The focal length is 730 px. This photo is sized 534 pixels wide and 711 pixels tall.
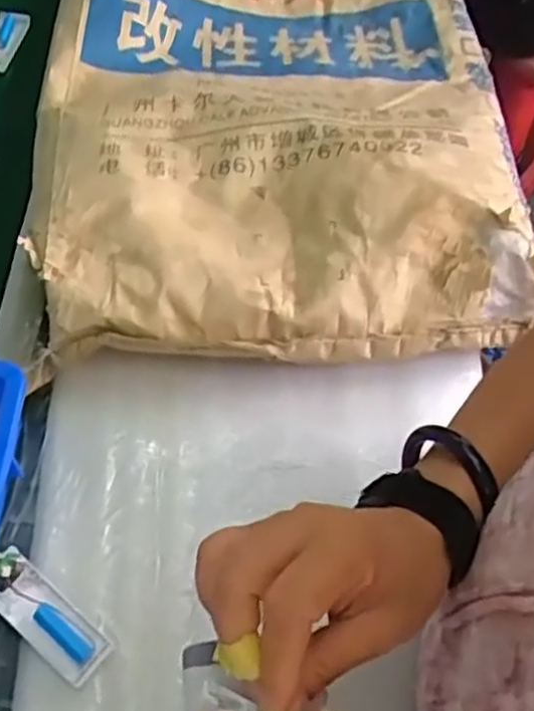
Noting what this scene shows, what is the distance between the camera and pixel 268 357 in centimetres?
62.1

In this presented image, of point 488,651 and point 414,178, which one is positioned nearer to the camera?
point 488,651

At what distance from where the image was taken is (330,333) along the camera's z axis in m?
0.617

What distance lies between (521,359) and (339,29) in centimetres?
64.6

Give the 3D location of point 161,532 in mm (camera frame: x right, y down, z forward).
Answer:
(-82, 137, 557)

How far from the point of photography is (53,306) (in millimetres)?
593

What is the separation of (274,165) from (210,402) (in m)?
0.233

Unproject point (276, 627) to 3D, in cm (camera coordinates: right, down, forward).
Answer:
(0.3, 10.4, 27.6)

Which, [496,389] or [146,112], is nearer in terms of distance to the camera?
[496,389]

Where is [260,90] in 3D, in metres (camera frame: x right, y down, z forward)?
(-0.007, -0.277, 0.762)

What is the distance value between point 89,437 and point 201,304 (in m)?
0.149

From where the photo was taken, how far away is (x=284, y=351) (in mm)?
621

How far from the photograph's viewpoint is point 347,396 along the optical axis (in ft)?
2.096

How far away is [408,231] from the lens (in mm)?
632

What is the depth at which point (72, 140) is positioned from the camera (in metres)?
0.692

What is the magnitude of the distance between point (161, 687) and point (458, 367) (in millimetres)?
361

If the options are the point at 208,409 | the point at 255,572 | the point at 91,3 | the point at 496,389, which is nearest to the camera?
the point at 255,572

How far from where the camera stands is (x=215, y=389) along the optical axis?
2.020 feet

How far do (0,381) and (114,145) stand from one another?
25.6 cm

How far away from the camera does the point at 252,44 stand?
2.859 ft

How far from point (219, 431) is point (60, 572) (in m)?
0.165

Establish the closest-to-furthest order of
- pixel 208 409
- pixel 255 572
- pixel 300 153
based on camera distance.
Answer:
pixel 255 572 → pixel 208 409 → pixel 300 153

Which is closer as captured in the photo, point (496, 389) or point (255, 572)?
point (255, 572)
